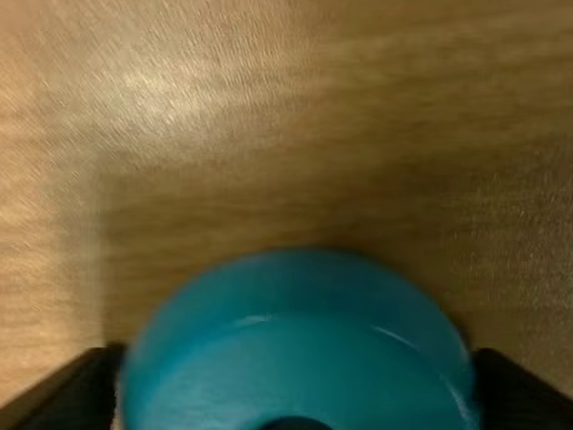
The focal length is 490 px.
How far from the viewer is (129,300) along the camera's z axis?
0.092 m

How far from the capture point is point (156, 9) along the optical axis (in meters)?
0.071

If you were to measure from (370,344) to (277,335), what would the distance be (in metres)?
0.014

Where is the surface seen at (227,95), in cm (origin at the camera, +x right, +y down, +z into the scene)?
(-0.9, -1.9, 7.6)

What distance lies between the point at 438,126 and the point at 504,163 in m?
0.013

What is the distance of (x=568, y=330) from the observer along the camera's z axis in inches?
3.67

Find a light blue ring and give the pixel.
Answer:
(199, 413)

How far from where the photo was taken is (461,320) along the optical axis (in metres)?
0.092

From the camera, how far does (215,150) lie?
8.0 centimetres

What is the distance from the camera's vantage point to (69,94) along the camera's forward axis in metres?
0.076

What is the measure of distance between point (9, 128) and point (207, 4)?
0.038m

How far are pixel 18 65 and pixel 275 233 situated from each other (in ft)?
0.160

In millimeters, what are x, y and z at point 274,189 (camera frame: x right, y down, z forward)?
(-2, -4, 83)

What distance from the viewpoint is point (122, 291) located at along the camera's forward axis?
0.298 feet

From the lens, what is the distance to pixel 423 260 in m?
0.088
